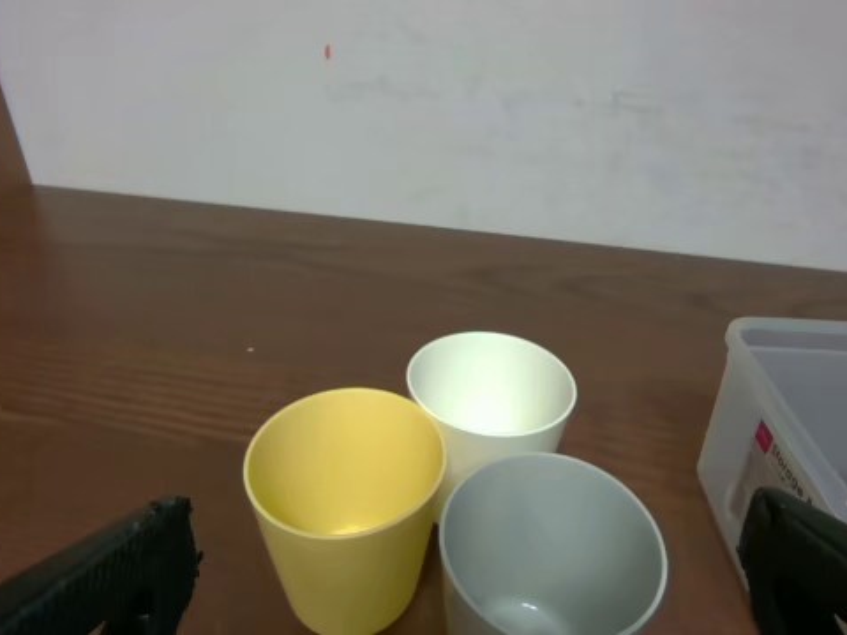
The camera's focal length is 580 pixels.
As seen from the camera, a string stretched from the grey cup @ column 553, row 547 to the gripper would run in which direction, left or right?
Left.
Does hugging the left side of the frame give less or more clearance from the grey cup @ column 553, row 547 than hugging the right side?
More.
